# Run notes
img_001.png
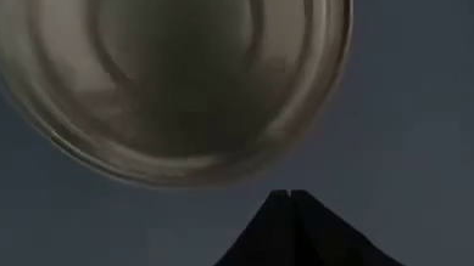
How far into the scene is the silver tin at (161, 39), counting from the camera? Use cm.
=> roughly 12.2 cm
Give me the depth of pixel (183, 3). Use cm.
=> roughly 12.0 cm
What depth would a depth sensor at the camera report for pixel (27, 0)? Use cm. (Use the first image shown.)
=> roughly 11.4 cm
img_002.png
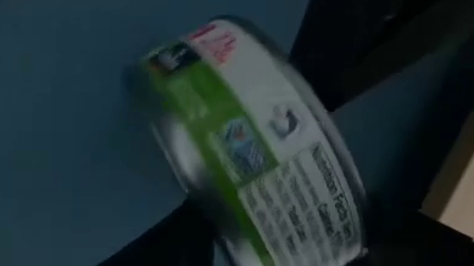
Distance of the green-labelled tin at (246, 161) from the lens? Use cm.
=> roughly 8.1 cm
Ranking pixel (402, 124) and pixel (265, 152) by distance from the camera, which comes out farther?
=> pixel (402, 124)
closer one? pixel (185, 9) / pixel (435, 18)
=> pixel (435, 18)
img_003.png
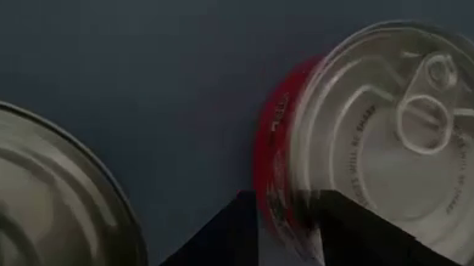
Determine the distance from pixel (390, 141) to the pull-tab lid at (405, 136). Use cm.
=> roughly 0.4 cm
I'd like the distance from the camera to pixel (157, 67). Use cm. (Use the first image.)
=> roughly 12.3 cm
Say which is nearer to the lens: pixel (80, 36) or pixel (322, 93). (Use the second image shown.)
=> pixel (322, 93)
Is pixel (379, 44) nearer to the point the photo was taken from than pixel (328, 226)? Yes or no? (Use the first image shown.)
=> no
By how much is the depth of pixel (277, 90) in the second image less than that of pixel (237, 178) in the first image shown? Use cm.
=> 5.9 cm
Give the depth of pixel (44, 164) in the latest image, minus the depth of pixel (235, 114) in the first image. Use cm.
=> -4.0 cm
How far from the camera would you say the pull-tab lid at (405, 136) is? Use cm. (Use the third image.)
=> roughly 11.2 cm
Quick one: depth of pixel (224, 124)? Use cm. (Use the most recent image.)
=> roughly 13.4 cm
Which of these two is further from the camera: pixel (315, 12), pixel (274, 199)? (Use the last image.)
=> pixel (315, 12)
